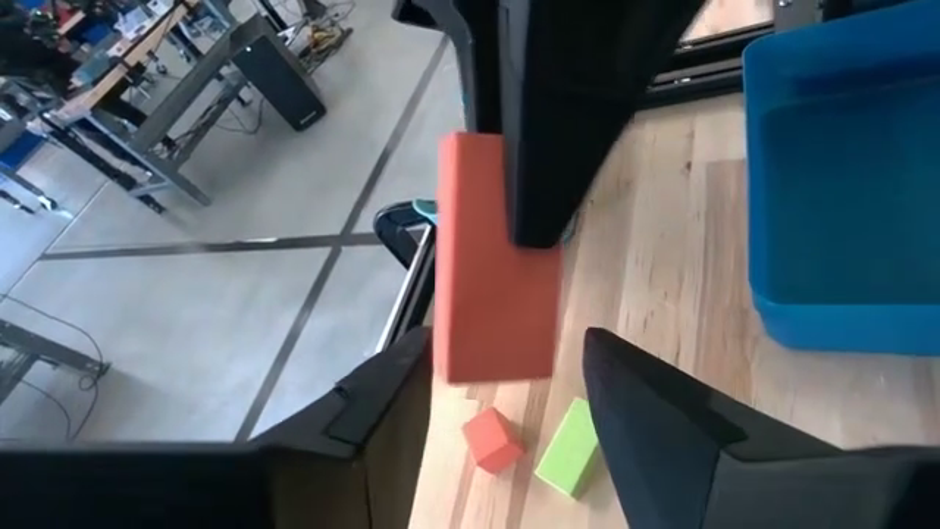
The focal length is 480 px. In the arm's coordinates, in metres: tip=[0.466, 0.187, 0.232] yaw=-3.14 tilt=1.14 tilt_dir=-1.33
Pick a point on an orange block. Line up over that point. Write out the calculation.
Orange block: at (497, 279)
Going straight down, the gripper lands at: (517, 351)
Offset right in the image ≈ 0.004 m
Offset up in the image ≈ 0.007 m
Image right, in the arm's axes = (cos(yaw), sin(yaw)) = (cos(-3.14), sin(-3.14)) = (-1.000, -0.002)
Image up, in the arm's axes = (-sin(yaw), cos(yaw)) = (0.002, -1.000)
Move = offset right × image right + offset up × image up = 0.004 × (-1.000, -0.002) + 0.007 × (0.002, -1.000) = (-0.004, -0.007) m
Goal = tip + move = (0.466, 0.187) + (-0.004, -0.007) = (0.462, 0.180) m
Length of the move = √((-0.004)² + (-0.007)²) = 0.008 m
Lined up already (within 0.02 m)? 0.008 < 0.02, so yes
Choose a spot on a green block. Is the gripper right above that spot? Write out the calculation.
Green block: at (566, 462)
Going straight down, the gripper lands at: (517, 351)
Offset right in the image ≈ -0.057 m, after correcting for the viewing angle (in raw pixels, the point is right of the landing spot)
Offset up in the image ≈ 0.054 m, after correcting for the viewing angle (in raw pixels, the point is below the landing spot)
Image right, in the arm's axes = (cos(yaw), sin(yaw)) = (cos(-3.14), sin(-3.14)) = (-1.000, -0.002)
Image up, in the arm's axes = (-sin(yaw), cos(yaw)) = (0.002, -1.000)
Move = offset right × image right + offset up × image up = -0.057 × (-1.000, -0.002) + 0.054 × (0.002, -1.000) = (0.057, -0.054) m
Goal = tip + move = (0.466, 0.187) + (0.057, -0.054) = (0.523, 0.133) m
Length of the move = √(0.057² + (-0.054)²) = 0.079 m
Lined up (within 0.02 m)? 0.079 ≥ 0.02, so no
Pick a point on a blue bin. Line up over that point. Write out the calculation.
Blue bin: at (843, 74)
Going straight down, the gripper lands at: (517, 351)
Offset right in the image ≈ 0.216 m
Offset up in the image ≈ 0.310 m
Image right, in the arm's axes = (cos(yaw), sin(yaw)) = (cos(-3.14), sin(-3.14)) = (-1.000, -0.002)
Image up, in the arm's axes = (-sin(yaw), cos(yaw)) = (0.002, -1.000)
Move = offset right × image right + offset up × image up = 0.216 × (-1.000, -0.002) + 0.310 × (0.002, -1.000) = (-0.215, -0.310) m
Goal = tip + move = (0.466, 0.187) + (-0.215, -0.310) = (0.251, -0.123) m
Length of the move = √((-0.215)² + (-0.310)²) = 0.377 m
Lined up already (within 0.02 m)? 0.377 ≥ 0.02, so no
